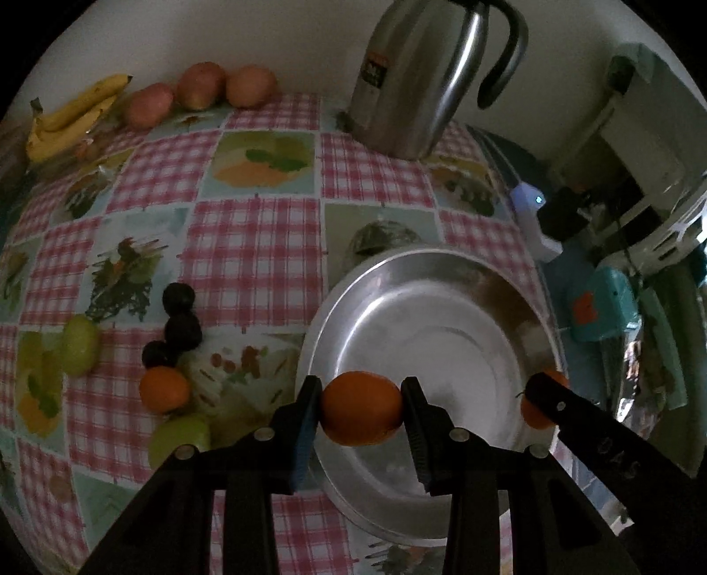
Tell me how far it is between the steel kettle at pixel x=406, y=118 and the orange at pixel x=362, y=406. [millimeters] 294
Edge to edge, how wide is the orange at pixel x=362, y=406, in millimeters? 33
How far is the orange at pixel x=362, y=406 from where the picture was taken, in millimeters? 101
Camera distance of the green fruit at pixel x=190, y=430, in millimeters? 130
